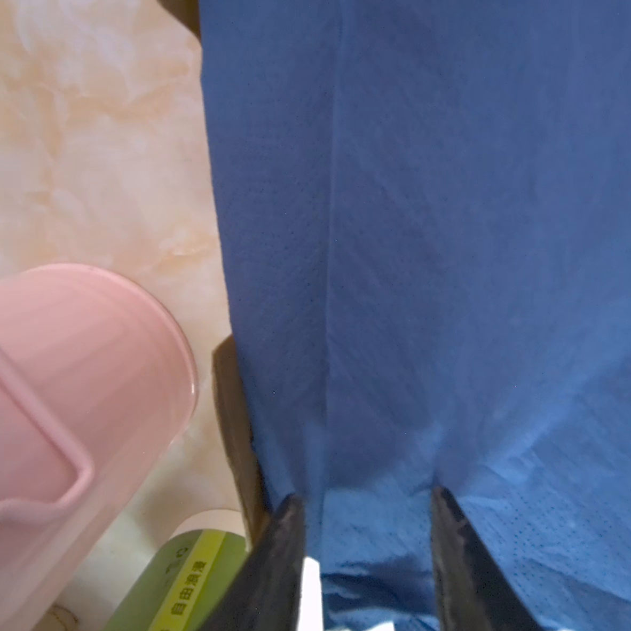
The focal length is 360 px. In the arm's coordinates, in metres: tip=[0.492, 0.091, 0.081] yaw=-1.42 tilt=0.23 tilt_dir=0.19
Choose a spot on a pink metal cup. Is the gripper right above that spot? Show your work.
Pink metal cup: at (5, 400)
Going straight down, the gripper lands at: (369, 512)
Error right in the image ≈ -0.086 m
Error up in the image ≈ 0.030 m
Image right, in the arm's axes = (cos(yaw), sin(yaw)) = (cos(-1.42), sin(-1.42)) = (0.150, -0.989)
Image up, in the arm's axes = (-sin(yaw), cos(yaw)) = (0.989, 0.150)
Move = error right * image right + error up * image up = -0.086 * (0.150, -0.989) + 0.030 * (0.989, 0.150) = (0.017, 0.090) m
New position = tip + move = (0.492, 0.091) + (0.017, 0.090) = (0.509, 0.181) m
Distance to move = sqrt(0.017^2 + 0.090^2) = 0.092 m
Lined up (within 0.02 m)? 0.092 >= 0.02, so no
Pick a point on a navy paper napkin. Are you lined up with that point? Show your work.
Navy paper napkin: at (589, 250)
Going straight down, the gripper lands at: (369, 512)
Error right in the image ≈ 0.052 m
Error up in the image ≈ 0.064 m
Image right, in the arm's axes = (cos(yaw), sin(yaw)) = (cos(-1.42), sin(-1.42)) = (0.150, -0.989)
Image up, in the arm's axes = (-sin(yaw), cos(yaw)) = (0.989, 0.150)
Move = error right * image right + error up * image up = 0.052 * (0.150, -0.989) + 0.064 * (0.989, 0.150) = (0.071, -0.042) m
New position = tip + move = (0.492, 0.091) + (0.071, -0.042) = (0.563, 0.049) m
Distance to move = sqrt(0.071^2 + (-0.042)^2) = 0.082 m
Lined up (within 0.02 m)? 0.082 >= 0.02, so no
